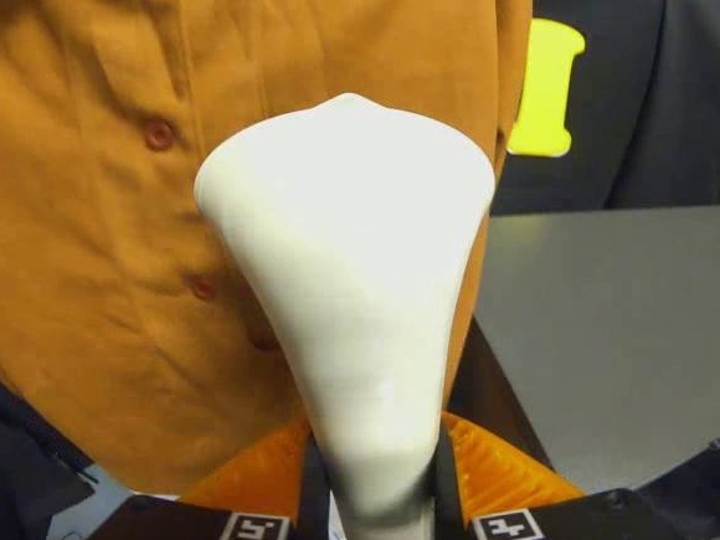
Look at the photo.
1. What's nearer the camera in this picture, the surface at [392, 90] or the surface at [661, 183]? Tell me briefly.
Looks like the surface at [392, 90].
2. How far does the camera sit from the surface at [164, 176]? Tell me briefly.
Looks like 0.174 metres.
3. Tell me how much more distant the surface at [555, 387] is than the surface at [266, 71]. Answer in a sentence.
It's 0.066 metres farther away.
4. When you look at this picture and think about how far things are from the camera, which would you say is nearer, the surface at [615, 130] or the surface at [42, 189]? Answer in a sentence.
It looks like the surface at [42, 189] is nearer.
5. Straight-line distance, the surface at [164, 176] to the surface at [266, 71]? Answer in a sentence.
I get 0.074 metres.
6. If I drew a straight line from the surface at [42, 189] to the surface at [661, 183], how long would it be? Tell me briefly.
Estimated: 1.048 metres.
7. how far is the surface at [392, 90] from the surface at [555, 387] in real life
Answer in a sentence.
The distance is about 0.217 metres.
